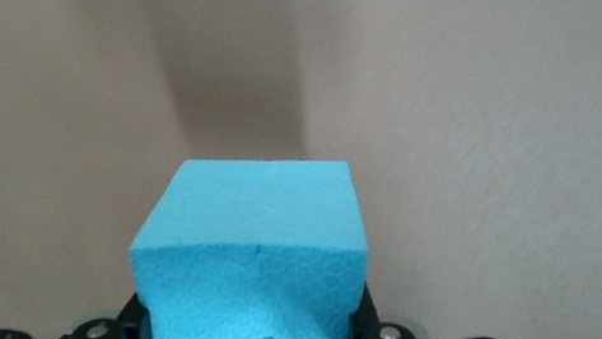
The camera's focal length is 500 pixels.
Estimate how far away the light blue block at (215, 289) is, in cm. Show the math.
Real size ≈ 5.7 cm
Edges: (136, 289), (362, 289)
Size in the image = 362 - 136 = 226 px
Distance from the camera = focal length · real size / size in the image = 500 · 5.7 / 226 = 12.6 cm
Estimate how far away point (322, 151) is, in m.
0.26
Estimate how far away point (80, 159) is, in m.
0.28
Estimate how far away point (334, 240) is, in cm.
12.4
